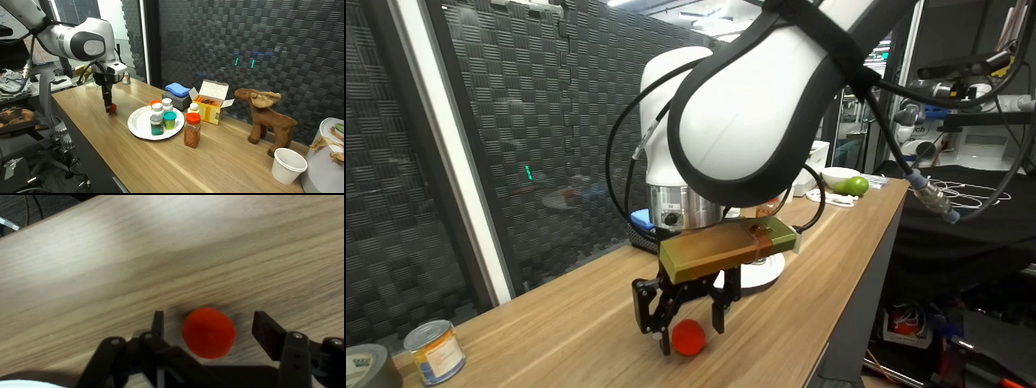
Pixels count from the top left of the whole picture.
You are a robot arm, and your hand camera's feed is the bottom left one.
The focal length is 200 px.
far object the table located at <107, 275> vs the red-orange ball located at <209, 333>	The table
